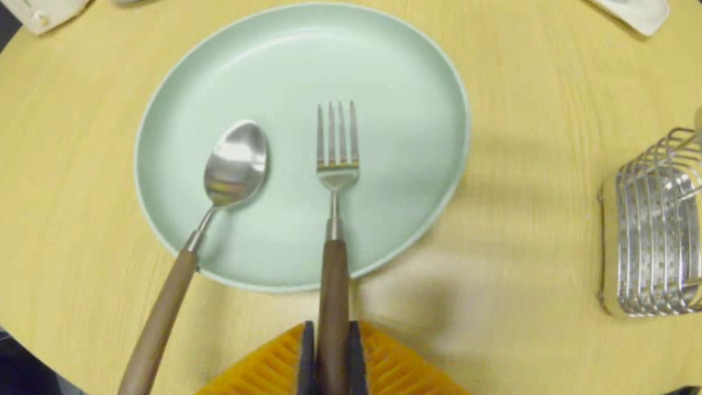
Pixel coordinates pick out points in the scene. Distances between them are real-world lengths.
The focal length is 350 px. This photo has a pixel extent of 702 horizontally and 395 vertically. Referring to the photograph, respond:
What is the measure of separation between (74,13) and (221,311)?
1.588ft

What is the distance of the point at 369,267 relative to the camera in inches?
6.33

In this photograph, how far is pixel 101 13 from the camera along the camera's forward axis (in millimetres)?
313

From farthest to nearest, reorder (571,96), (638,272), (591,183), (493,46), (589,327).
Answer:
1. (493,46)
2. (571,96)
3. (591,183)
4. (589,327)
5. (638,272)

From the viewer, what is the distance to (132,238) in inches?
8.01

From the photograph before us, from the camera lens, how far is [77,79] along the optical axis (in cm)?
27.1

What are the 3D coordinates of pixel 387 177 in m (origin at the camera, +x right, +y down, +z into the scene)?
(0.020, -0.012, 0.193)

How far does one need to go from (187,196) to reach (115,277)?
0.086 metres

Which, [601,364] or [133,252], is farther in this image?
[133,252]

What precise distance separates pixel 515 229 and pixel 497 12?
0.207m

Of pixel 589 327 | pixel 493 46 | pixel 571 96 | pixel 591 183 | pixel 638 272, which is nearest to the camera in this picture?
pixel 638 272

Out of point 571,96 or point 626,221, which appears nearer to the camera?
point 626,221

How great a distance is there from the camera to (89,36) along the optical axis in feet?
0.975

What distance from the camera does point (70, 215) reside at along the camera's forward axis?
0.706ft

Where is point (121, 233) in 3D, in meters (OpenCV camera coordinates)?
(-0.157, 0.032, 0.205)

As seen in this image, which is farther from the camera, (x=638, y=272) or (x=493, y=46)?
(x=493, y=46)

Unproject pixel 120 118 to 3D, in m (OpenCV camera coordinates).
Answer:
(-0.192, -0.071, 0.242)

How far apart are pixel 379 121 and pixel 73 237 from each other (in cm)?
24.7

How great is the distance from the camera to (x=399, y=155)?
0.196 m

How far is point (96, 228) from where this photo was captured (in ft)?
0.684

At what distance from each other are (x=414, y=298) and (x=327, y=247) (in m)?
0.055

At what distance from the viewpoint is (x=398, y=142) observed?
0.654 feet

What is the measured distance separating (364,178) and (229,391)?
0.141m
